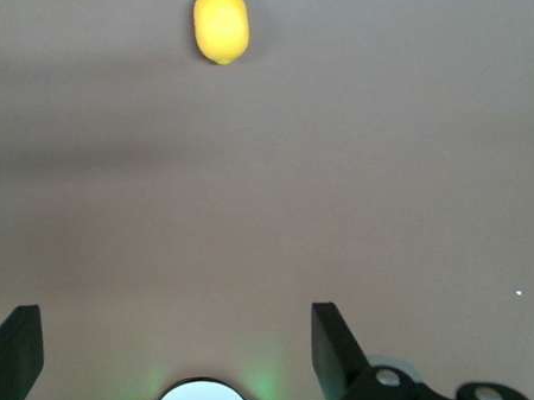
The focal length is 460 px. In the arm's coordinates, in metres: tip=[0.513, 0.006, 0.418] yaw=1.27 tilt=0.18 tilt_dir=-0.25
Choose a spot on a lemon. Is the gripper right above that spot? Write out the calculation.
Lemon: at (222, 29)
Where the gripper would land: (192, 92)
Gap right in the picture ≈ 0.034 m
Gap up in the picture ≈ 0.077 m
Picture right, in the arm's axes = (cos(yaw), sin(yaw)) = (cos(1.27), sin(1.27)) = (0.296, 0.955)
Picture up, in the arm's axes = (-sin(yaw), cos(yaw)) = (-0.955, 0.296)
Move = gap right · picture right + gap up · picture up = 0.034 · (0.296, 0.955) + 0.077 · (-0.955, 0.296) = (-0.063, 0.055) m
New position = tip + move = (0.513, 0.006) + (-0.063, 0.055) = (0.450, 0.061) m
Distance to move = √((-0.063)² + 0.055²) = 0.084 m
Lined up (within 0.02 m)? 0.084 ≥ 0.02, so no
